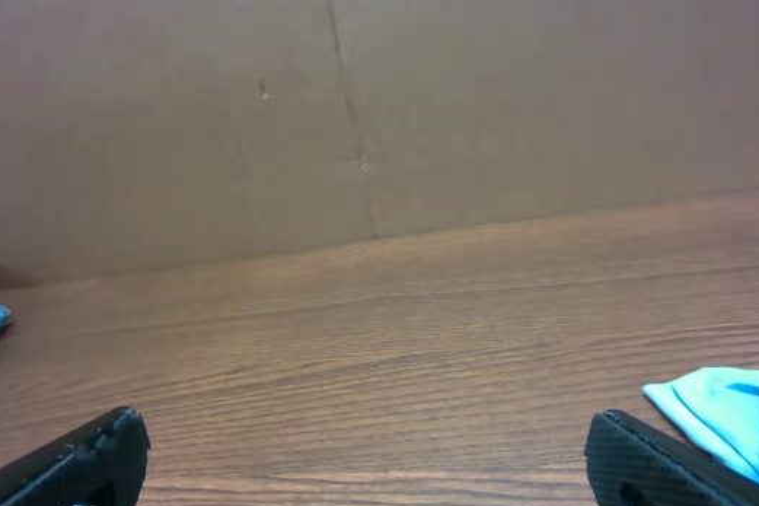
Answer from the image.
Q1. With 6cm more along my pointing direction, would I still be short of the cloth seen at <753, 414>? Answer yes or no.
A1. yes

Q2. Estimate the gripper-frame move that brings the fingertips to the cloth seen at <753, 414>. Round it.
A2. 22cm to the right; 12cm down; 13cm forward

